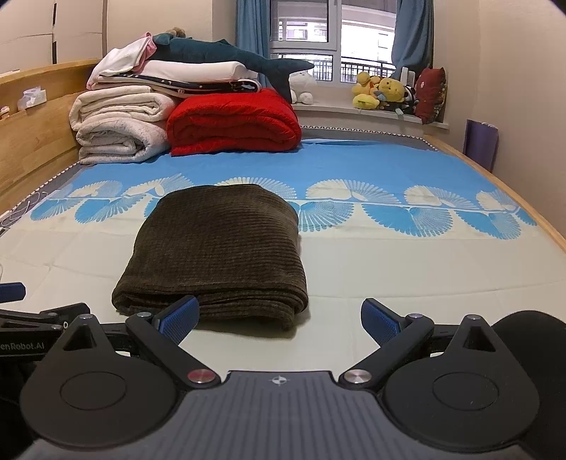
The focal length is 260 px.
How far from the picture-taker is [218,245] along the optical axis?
0.430 m

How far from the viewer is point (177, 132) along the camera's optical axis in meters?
1.036

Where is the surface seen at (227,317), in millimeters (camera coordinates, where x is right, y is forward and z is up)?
(-75, 353, -109)

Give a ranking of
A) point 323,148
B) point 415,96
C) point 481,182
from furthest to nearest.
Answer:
1. point 415,96
2. point 323,148
3. point 481,182

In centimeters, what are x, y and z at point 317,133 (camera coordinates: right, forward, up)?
(19.7, 137.8, 57.8)

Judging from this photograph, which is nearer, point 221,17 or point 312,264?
point 312,264

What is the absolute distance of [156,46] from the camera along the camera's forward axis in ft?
3.186

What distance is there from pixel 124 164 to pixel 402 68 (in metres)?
1.989

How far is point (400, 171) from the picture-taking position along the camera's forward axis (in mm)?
941

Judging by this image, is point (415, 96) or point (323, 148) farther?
point (415, 96)

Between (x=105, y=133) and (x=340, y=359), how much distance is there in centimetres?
135.4

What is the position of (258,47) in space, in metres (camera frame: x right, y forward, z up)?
(-0.190, 1.736, 1.537)

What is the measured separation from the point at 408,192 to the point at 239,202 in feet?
1.903

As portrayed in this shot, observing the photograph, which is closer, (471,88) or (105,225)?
(105,225)

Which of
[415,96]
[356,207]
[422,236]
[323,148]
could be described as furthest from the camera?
[415,96]

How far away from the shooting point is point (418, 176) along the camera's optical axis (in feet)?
2.977

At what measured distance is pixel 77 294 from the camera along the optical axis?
407mm

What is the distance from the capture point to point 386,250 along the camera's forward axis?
1.761 ft

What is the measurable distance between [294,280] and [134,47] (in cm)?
137.3

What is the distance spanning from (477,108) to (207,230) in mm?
1803

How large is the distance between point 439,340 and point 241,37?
2.303 metres

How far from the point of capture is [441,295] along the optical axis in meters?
0.418

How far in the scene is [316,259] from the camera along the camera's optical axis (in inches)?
20.23
